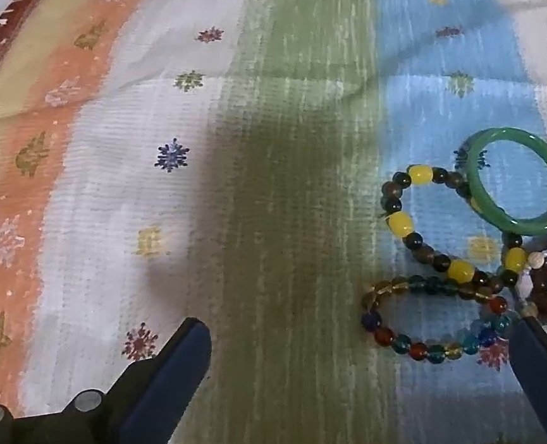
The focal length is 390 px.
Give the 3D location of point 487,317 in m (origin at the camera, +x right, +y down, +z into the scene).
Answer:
(0.110, 0.051, 0.176)

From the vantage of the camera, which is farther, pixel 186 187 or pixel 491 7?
pixel 491 7

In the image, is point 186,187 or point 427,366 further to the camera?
point 186,187

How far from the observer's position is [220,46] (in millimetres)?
276

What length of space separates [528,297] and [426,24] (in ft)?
0.725

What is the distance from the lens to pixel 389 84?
0.242 m

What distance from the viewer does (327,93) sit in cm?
24.6

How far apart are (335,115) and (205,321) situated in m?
0.146

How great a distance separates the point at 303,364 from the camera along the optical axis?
181 mm

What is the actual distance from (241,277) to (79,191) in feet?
0.428

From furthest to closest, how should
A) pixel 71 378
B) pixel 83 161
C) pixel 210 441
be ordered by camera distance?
1. pixel 83 161
2. pixel 71 378
3. pixel 210 441

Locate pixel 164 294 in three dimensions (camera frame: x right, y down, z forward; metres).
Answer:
(-0.061, 0.039, 0.205)

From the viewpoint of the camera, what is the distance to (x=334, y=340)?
0.184m

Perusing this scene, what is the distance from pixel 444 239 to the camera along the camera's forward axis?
0.651ft

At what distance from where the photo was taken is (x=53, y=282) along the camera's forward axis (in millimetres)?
218

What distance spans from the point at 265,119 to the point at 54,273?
0.555 feet

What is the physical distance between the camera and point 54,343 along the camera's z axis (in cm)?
20.2

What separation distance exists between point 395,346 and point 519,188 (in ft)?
0.408

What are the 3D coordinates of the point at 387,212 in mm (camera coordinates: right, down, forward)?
(63, -5, 208)

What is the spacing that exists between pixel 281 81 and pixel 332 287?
14.4cm

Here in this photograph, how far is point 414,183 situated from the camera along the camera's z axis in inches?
8.40

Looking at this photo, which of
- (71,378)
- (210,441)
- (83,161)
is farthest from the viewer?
(83,161)

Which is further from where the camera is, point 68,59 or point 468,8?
point 68,59
